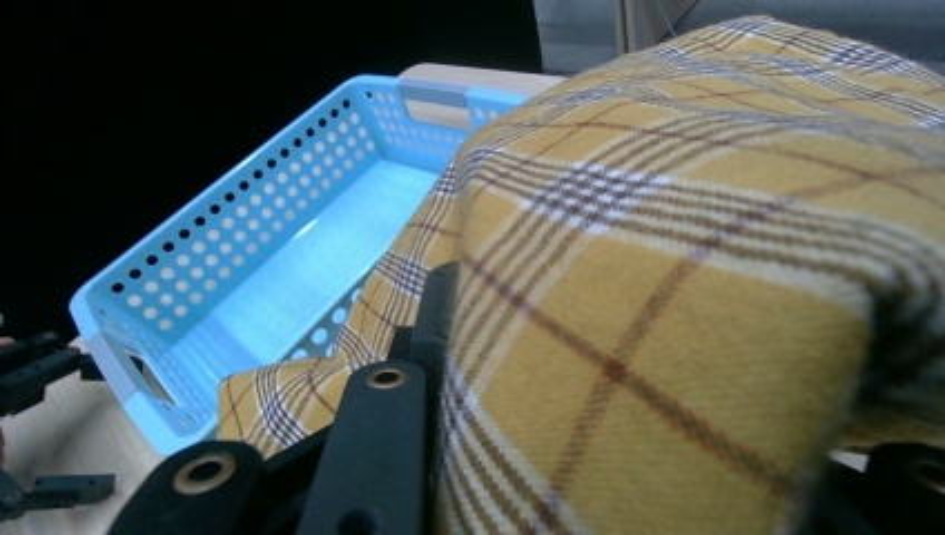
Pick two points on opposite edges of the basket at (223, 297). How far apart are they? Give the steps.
Physical size ≈ 30.7 cm
Edge pixels: (113, 392), (501, 91)
Apparent size = √((501 - 113)² + (392 - 91)²) = 491 px
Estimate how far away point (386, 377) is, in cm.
8.1
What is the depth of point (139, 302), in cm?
36.9
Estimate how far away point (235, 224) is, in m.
0.408
